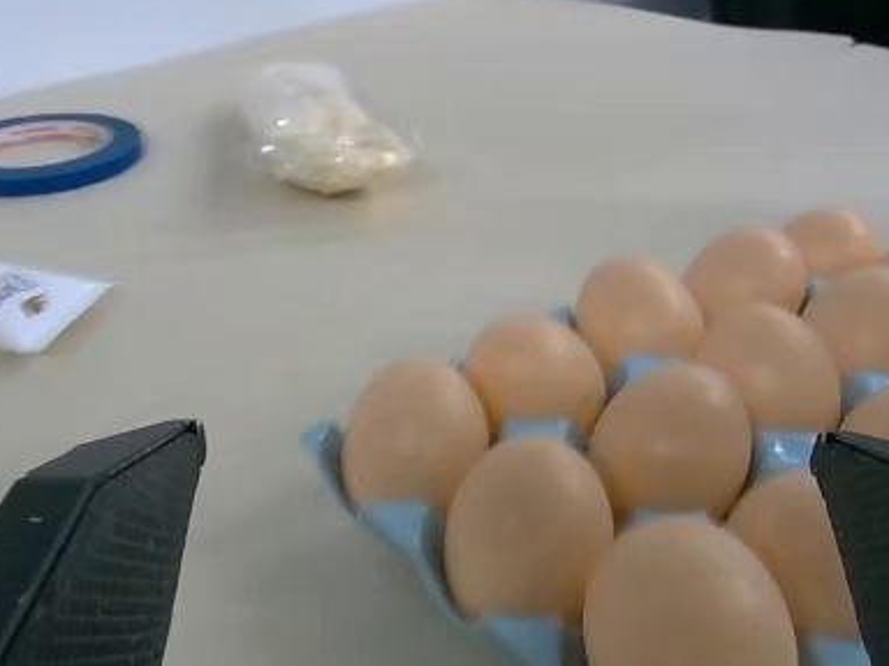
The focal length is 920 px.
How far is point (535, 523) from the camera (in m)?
0.205
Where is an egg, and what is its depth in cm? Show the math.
Position in the image: (691, 639)
Edge pixels: (586, 646), (795, 646)
Size in the image = 795 - 586 = 209 px
Actual size ≈ 4.0 cm
Depth = focal length × actual size / size in the image = 920 × 4.0 / 209 = 17.6 cm
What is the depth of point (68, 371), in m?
0.331
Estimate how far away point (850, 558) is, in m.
0.096
